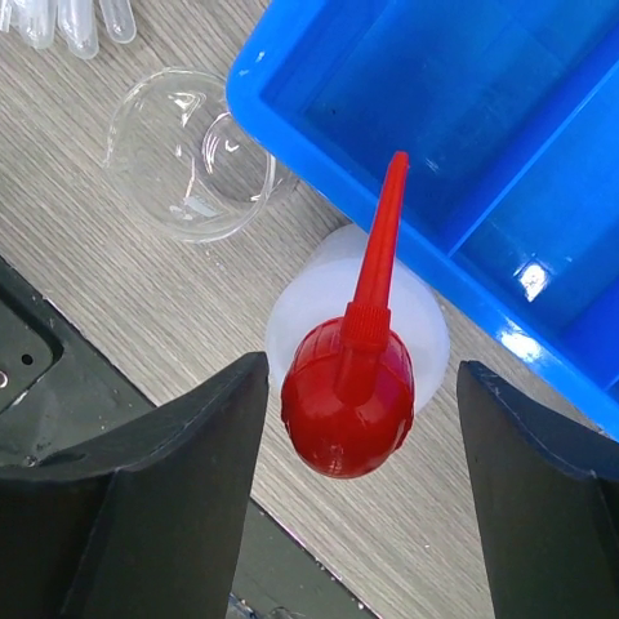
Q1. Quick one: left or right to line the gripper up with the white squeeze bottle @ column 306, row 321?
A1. Left.

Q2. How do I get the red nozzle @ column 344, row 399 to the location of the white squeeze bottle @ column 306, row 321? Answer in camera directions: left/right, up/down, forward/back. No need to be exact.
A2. Left by 13 mm, up by 16 mm and forward by 37 mm.

